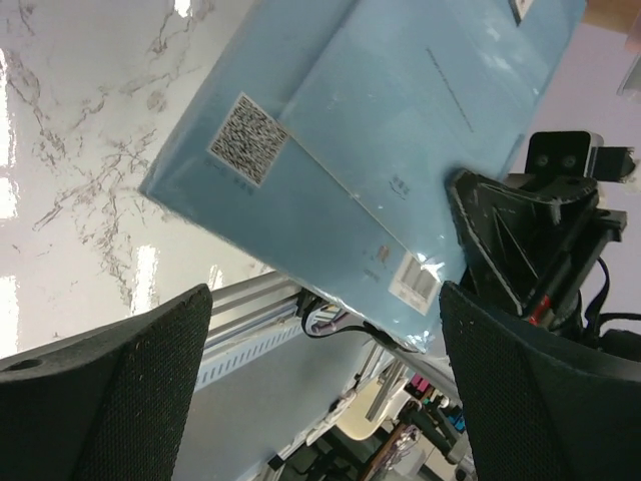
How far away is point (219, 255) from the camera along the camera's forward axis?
1.142 feet

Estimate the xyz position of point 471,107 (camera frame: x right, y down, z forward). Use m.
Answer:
(0.063, -0.059, 0.171)

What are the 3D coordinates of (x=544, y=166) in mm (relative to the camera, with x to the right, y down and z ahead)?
(153, -53, 272)

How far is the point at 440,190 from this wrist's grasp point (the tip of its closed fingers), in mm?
70

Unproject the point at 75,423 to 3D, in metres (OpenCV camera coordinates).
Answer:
(-0.045, 0.032, 0.069)

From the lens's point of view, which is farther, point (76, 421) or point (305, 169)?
point (305, 169)

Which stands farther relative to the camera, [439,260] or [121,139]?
[121,139]

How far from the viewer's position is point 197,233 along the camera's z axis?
31.4 centimetres

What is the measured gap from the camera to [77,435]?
7.0 cm

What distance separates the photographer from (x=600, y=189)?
0.237 meters

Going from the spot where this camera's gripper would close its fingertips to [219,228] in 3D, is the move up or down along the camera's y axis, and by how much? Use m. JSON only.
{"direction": "up", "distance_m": 0.022}

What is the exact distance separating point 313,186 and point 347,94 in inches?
1.30

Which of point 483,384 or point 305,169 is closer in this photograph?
point 483,384

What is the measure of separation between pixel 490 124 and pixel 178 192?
0.478 ft

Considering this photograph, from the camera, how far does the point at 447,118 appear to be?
16.4 cm

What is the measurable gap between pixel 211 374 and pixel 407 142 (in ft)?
1.230

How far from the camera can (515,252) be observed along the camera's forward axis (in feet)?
0.652

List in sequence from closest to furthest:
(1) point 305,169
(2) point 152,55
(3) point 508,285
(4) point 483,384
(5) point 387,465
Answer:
1. (4) point 483,384
2. (1) point 305,169
3. (3) point 508,285
4. (2) point 152,55
5. (5) point 387,465

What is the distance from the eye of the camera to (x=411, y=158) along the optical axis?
0.157 metres

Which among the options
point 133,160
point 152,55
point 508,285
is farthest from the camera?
point 133,160

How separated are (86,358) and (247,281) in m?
0.327

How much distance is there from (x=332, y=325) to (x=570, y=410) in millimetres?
498

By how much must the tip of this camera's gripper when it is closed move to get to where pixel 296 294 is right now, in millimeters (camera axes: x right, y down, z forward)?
(-36, 49, 359)

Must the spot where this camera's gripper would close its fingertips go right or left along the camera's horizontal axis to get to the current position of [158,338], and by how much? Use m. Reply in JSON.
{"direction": "left", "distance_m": 0.042}

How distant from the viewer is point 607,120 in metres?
0.598

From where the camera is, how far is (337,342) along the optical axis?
74.2 centimetres

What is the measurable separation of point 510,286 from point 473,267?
0.021 meters
